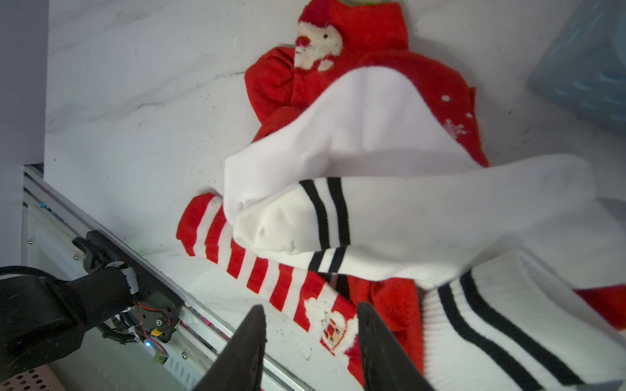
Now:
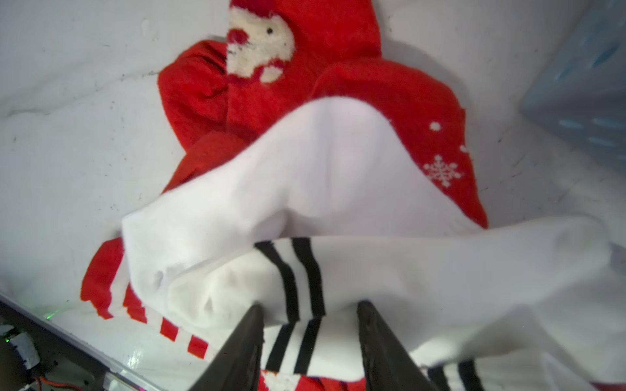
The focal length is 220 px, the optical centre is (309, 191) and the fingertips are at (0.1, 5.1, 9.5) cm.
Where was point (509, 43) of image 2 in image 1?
[517, 32]
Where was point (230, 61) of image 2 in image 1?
[296, 58]
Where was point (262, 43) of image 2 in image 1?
[320, 45]
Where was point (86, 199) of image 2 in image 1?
[183, 166]
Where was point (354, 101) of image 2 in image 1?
[385, 68]
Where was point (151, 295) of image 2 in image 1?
[236, 218]
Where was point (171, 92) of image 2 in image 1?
[254, 82]
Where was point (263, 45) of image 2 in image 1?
[320, 46]
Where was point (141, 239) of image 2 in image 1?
[234, 175]
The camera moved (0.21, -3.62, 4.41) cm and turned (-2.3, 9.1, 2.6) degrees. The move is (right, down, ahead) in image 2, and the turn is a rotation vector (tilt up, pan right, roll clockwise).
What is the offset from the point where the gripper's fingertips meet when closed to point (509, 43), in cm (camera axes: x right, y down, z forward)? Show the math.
Match in image 1: (517, 32)
Lens distortion: small
With the camera's turn undone = (517, 32) rotated by (2.3, -9.1, -2.6) degrees = (457, 31)
Parallax in x = 457 - 509 = -52 px
Pixels from centre = 457 - 309 = 148 px
Depth = (focal length * move right - pixels from centre * move ahead) / parallax = (220 * 0.21 - 148 * 4.41) / (-52) = (46.2 - 652.68) / (-52) = -606.48 / (-52) = 11.7 cm
Right of the camera: about 10.7 cm
Down from the camera: about -7.3 cm
From the fingertips = (right, down, depth) - fingertips = (10.7, -7.3, 11.7) - (0.1, 5.1, 9.5) = (10.6, -12.4, 2.2) cm
Would closing now pinch that exact spot? no
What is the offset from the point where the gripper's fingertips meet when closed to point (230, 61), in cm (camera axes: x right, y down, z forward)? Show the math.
Match in image 1: (296, 58)
Lens distortion: small
With the camera's turn undone = (296, 58) rotated by (2.3, -9.1, -2.6) degrees = (253, 44)
Parallax in x = 253 - 230 = 23 px
Pixels from centre = 253 - 309 = -56 px
Depth = (focal length * move right - pixels from centre * move ahead) / parallax = (220 * 0.21 - (-56) * 4.41) / 23 = (46.2 - (-246.96)) / 23 = 293.16 / 23 = 12.7 cm
Right of the camera: about -4.6 cm
Down from the camera: about -7.0 cm
From the fingertips = (right, down, depth) - fingertips = (-4.6, -7.0, 12.7) - (0.1, 5.1, 9.5) = (-4.7, -12.1, 3.2) cm
Would closing now pinch that exact spot? no
